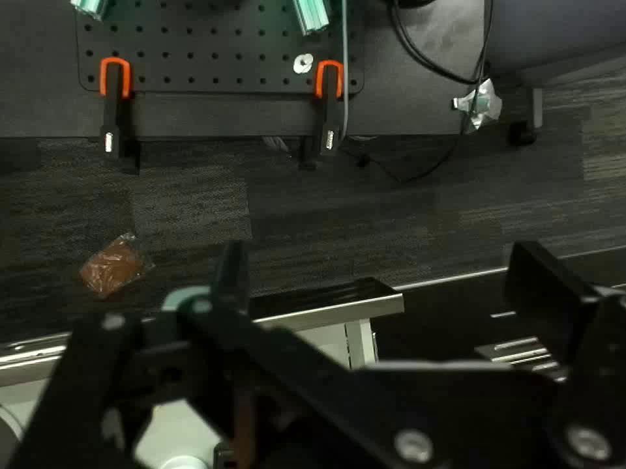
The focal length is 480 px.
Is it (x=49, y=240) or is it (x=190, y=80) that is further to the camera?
(x=49, y=240)

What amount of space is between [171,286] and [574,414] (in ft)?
4.52

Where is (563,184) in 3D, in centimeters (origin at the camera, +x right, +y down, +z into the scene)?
(80.8, -16.1, 158.4)

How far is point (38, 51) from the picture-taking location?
0.54m

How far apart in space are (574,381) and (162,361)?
0.09 meters

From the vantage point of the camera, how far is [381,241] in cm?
147.7

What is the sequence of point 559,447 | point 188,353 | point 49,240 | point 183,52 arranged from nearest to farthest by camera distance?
point 559,447, point 188,353, point 183,52, point 49,240

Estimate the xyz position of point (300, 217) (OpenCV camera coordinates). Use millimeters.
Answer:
(-37, -50, 1430)

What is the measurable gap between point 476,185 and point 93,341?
60.83 inches

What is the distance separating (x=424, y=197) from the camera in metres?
1.50

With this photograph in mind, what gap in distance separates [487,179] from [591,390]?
154.8cm

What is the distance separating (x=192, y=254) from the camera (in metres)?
1.38

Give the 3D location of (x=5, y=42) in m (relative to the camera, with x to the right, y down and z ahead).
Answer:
(-0.353, -0.221, 0.538)

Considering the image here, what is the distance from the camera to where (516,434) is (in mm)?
80

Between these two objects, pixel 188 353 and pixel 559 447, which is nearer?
pixel 559 447

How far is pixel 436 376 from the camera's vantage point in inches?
3.72

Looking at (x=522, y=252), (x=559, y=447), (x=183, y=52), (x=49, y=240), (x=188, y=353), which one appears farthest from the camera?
(x=49, y=240)

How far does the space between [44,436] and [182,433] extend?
1.535ft

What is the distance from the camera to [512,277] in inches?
6.41

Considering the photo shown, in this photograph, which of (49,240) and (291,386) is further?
(49,240)

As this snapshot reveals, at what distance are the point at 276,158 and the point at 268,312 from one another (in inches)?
37.96

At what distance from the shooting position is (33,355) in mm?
449

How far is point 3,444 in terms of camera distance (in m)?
0.45
